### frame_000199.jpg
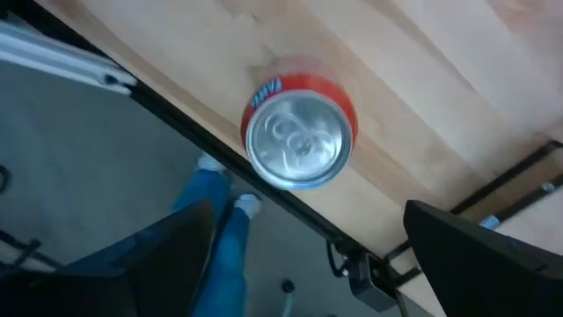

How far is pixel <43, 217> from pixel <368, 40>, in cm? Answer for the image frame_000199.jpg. 172.5 cm
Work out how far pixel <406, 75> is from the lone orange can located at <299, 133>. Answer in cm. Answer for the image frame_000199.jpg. 15.0 cm
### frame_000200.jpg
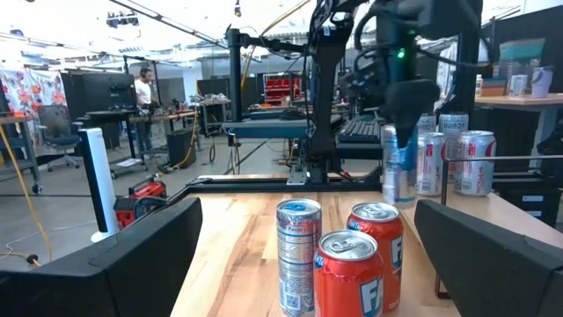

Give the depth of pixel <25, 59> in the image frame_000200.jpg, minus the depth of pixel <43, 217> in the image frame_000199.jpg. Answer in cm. 343.1 cm
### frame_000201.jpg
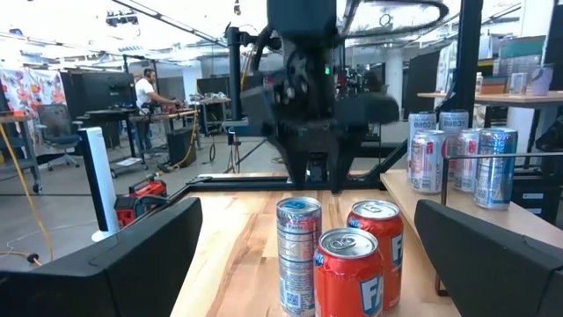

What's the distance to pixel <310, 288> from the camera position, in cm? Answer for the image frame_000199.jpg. 136.3 cm
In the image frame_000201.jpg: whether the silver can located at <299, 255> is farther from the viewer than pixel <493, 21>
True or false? False
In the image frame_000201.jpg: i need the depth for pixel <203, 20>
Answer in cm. 491.1 cm
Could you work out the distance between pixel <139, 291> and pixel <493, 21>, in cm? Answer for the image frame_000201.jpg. 432.4 cm
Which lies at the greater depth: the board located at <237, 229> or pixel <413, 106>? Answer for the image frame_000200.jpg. The board located at <237, 229>
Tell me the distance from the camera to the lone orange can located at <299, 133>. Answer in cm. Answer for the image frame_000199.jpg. 14.9 cm
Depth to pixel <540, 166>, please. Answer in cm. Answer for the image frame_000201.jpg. 69.7 cm
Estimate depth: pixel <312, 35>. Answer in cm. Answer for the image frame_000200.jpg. 61.2 cm
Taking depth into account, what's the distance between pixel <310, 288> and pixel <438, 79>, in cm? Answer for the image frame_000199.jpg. 130.8 cm
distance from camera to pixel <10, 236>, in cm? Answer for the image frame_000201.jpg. 244.0 cm
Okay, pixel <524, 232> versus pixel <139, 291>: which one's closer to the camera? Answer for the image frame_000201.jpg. Pixel <139, 291>
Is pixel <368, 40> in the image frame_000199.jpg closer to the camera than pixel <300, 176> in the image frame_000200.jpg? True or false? True
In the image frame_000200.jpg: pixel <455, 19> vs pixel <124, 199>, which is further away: Pixel <124, 199>
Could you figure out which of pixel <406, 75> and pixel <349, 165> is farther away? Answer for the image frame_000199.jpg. Pixel <349, 165>
